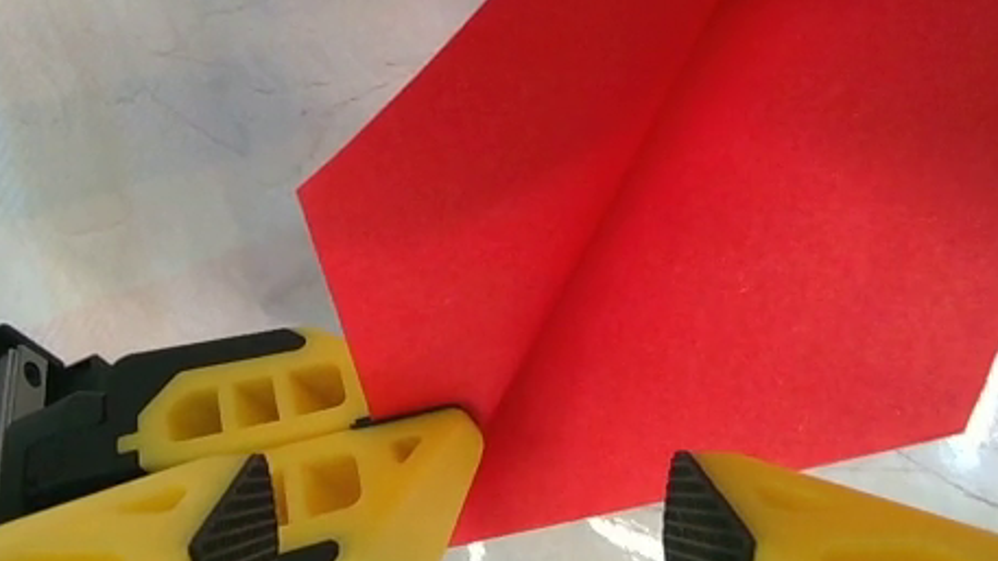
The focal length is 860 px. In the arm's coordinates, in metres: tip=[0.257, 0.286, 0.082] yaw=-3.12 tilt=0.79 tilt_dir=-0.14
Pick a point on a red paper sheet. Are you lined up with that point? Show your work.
Red paper sheet: pixel (793, 289)
Spot straight below the gripper: (771, 280)
Gap right in the picture ≈ 0.004 m
Gap up in the picture ≈ 0.000 m
Picture right, in the arm's axes = (cos(yaw), sin(yaw)) = (cos(-3.12), sin(-3.12)) = (-1.000, -0.022)
Picture up, in the arm's axes = (-sin(yaw), cos(yaw)) = (0.022, -1.000)
Move = gap right × picture right + gap up × picture up = 0.004 × (-1.000, -0.022) + 0.000 × (0.022, -1.000) = (-0.004, 0.000) m
Goal = tip + move = (0.257, 0.286) + (-0.004, 0.000) = (0.253, 0.286) m
Distance to move = √((-0.004)² + 0.000²) = 0.004 m
Lined up (within 0.02 m)? 0.004 < 0.02, so yes
